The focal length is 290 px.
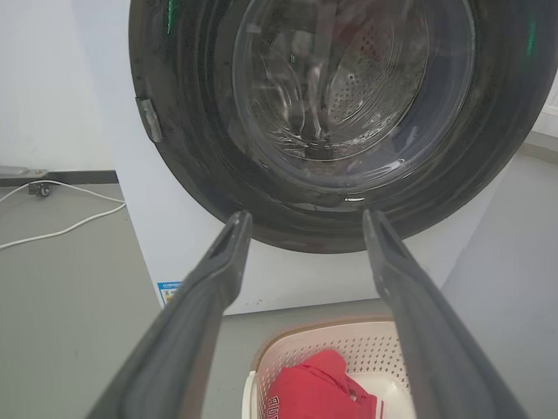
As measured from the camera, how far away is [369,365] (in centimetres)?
51.5

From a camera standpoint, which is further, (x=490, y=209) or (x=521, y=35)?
(x=490, y=209)

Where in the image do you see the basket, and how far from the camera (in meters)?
(319, 345), 0.476 meters

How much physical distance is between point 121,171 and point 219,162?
13.0 centimetres

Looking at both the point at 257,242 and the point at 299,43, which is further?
the point at 257,242

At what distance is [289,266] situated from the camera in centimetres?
53.4

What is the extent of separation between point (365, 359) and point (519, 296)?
48.3cm

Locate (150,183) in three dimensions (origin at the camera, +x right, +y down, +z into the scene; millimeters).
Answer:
(-171, -35, 406)

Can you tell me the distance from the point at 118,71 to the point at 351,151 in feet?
1.048

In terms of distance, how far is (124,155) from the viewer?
14.93 inches

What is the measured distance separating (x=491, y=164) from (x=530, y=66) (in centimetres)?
13.4

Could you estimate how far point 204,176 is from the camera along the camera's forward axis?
0.375 meters

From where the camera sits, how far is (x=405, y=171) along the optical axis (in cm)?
41.8

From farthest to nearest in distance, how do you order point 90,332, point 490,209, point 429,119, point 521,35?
point 490,209
point 90,332
point 429,119
point 521,35

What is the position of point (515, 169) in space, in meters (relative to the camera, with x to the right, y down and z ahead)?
(1.096, -0.184, 1.184)

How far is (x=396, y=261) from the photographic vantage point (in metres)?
0.076

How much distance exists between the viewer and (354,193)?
17.21 inches

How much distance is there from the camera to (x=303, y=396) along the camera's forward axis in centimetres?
41.4
